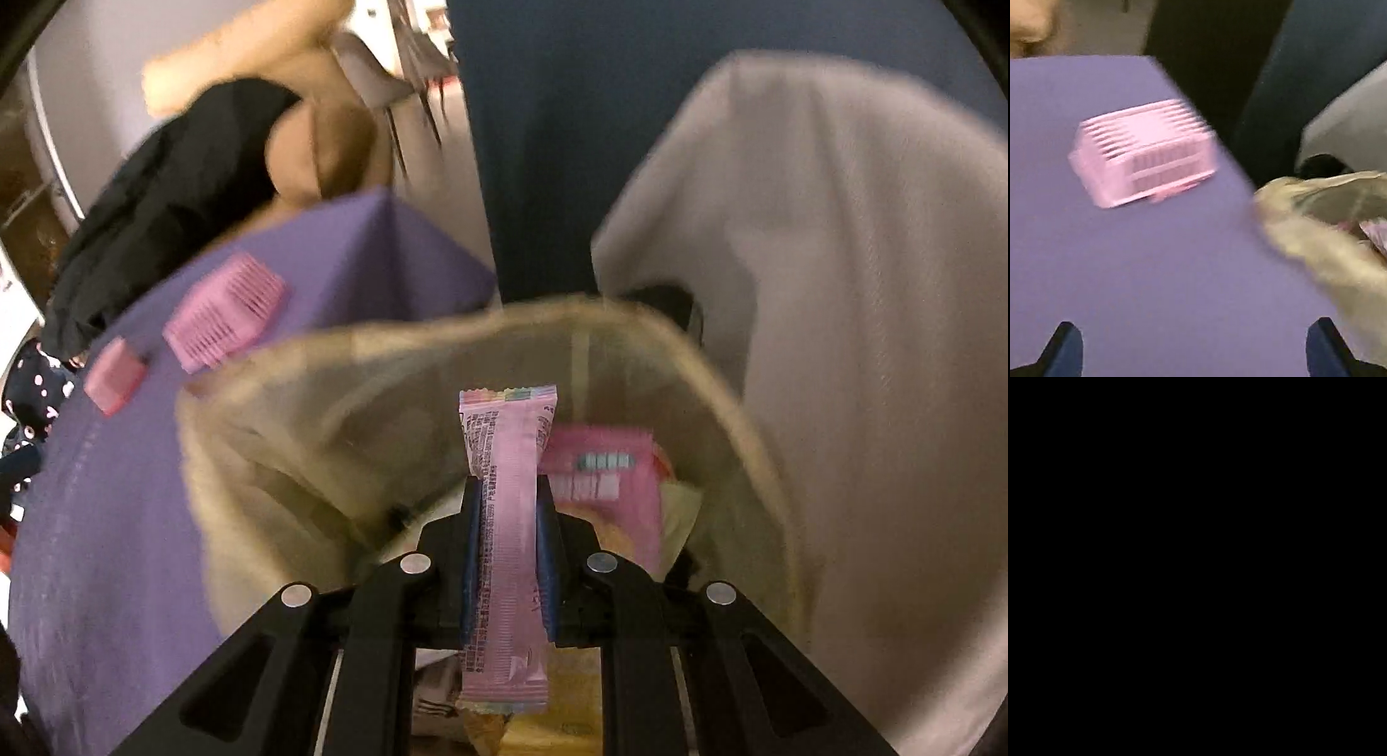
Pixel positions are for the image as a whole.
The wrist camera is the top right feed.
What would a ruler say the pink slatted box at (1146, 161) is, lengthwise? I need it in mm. 93mm
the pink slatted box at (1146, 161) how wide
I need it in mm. 64mm
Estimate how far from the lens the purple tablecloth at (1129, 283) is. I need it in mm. 216mm
